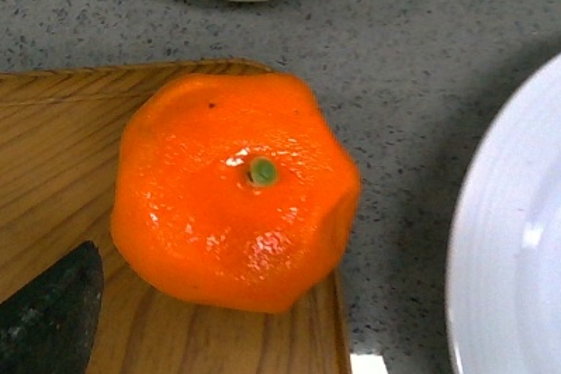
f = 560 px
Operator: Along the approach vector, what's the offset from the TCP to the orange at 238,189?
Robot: Approx. 4.2 centimeters.
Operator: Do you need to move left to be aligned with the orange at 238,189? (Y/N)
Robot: Y.
